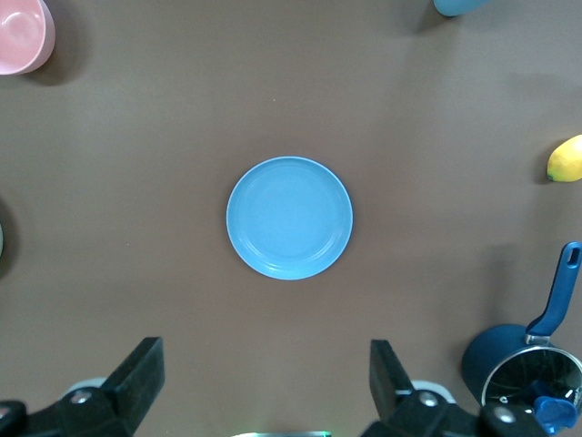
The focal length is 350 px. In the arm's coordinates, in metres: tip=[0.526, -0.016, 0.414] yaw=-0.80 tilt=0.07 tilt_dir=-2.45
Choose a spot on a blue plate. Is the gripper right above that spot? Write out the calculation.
Blue plate: at (289, 218)
Spot straight below the gripper: (285, 208)
Gap right in the picture: about 0.006 m
Gap up in the picture: about -0.017 m
Picture right, in the arm's axes = (cos(yaw), sin(yaw)) = (cos(-0.80), sin(-0.80)) = (0.697, -0.717)
Picture up, in the arm's axes = (-sin(yaw), cos(yaw)) = (0.717, 0.697)
Move = gap right * picture right + gap up * picture up = 0.006 * (0.697, -0.717) + (-0.017) * (0.717, 0.697) = (-0.008, -0.016) m
Target = tip + move = (0.526, -0.016) + (-0.008, -0.016) = (0.518, -0.032) m
Distance to move = sqrt((-0.008)^2 + (-0.016)^2) = 0.018 m
Lined up (within 0.02 m)? 0.018 < 0.02, so yes
